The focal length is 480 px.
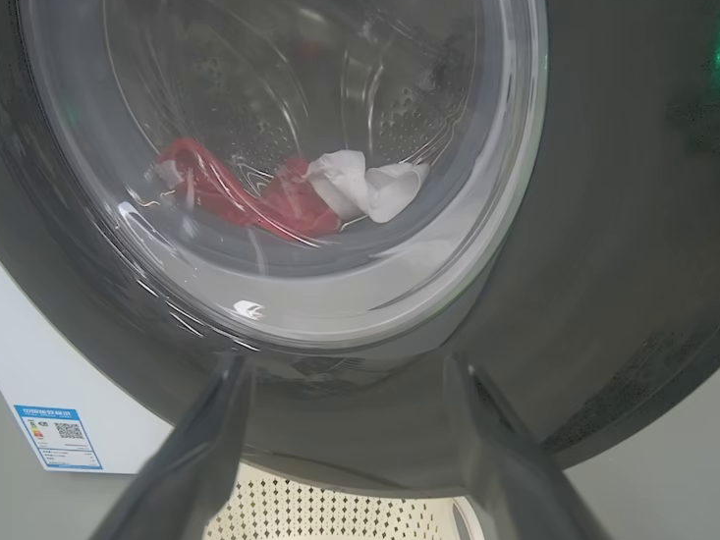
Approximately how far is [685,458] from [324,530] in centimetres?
52.7

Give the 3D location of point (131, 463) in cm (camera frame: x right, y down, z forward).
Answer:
(-26.6, 22.6, 53.0)

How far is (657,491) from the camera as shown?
604mm

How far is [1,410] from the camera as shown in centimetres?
63.4

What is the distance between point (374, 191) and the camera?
43.5cm

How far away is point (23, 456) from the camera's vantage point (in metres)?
0.576

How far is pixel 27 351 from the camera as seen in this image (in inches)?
17.23

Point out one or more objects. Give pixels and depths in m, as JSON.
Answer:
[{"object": "cream basket", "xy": [350, 535], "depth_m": 0.509}, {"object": "blue label", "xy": [57, 437], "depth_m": 0.504}]

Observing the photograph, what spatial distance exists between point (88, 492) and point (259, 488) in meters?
0.239

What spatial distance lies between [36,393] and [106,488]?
0.536ft

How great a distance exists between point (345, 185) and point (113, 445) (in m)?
0.385

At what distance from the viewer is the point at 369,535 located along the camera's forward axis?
50.8 centimetres

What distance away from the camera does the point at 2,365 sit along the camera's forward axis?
1.472 ft

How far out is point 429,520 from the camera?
0.446 metres

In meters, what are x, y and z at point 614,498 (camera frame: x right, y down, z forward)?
(0.330, 0.295, 0.591)
